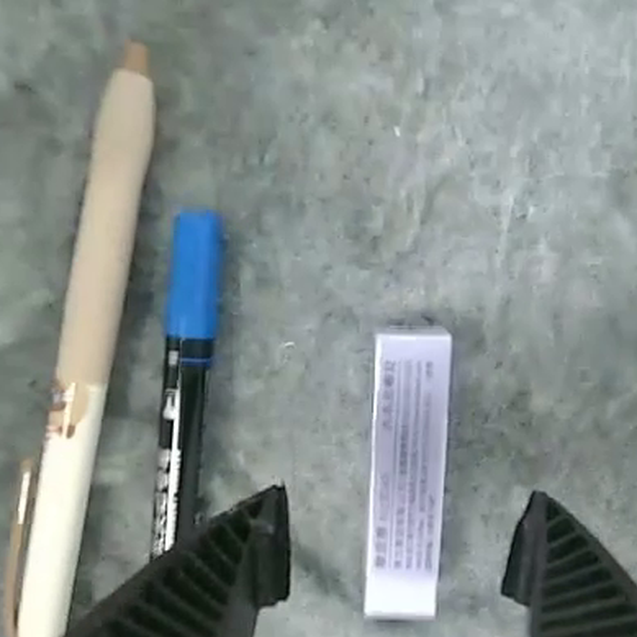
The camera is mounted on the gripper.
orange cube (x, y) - orange cube not found
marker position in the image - (185, 395)
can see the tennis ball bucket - false
